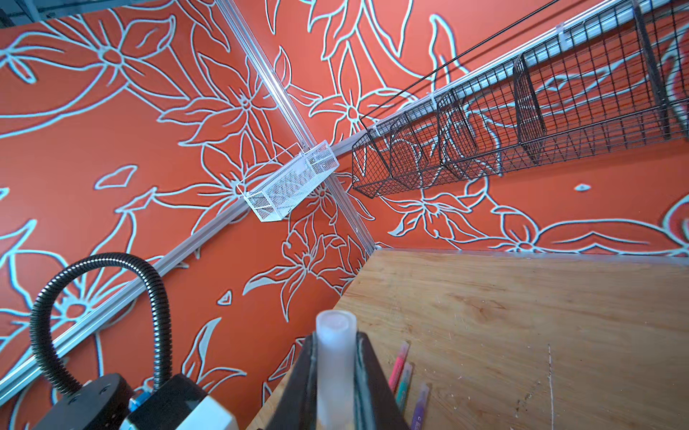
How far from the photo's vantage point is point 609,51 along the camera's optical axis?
0.33 m

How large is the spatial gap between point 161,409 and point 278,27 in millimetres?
781

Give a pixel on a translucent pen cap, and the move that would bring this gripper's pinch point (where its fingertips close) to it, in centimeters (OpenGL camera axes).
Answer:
(334, 358), offset (0.0, -0.1, 0.7)

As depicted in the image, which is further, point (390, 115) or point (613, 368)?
point (390, 115)

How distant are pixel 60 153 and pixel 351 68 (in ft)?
2.12

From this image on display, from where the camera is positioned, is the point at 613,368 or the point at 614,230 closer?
the point at 613,368

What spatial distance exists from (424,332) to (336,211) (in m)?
0.48

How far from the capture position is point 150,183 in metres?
0.58

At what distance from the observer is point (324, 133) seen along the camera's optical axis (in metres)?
0.78

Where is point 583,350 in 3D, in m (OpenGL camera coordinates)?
(0.379, -0.206, -0.369)

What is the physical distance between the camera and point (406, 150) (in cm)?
62.0

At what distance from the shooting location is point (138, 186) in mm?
561

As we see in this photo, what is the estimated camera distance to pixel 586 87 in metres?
0.36

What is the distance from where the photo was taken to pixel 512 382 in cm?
38.7

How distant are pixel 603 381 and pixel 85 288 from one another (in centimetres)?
90.3

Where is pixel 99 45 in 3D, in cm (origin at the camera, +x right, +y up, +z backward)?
(-53.5, 34.5, -54.4)

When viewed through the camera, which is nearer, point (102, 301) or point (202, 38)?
point (102, 301)

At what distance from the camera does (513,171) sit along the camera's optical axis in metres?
0.50
